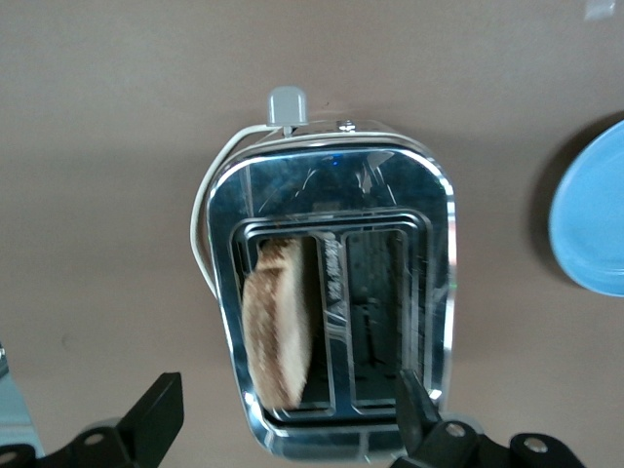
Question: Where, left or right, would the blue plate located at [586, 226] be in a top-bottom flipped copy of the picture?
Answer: Right

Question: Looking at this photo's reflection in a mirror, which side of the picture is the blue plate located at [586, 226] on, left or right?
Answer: Left

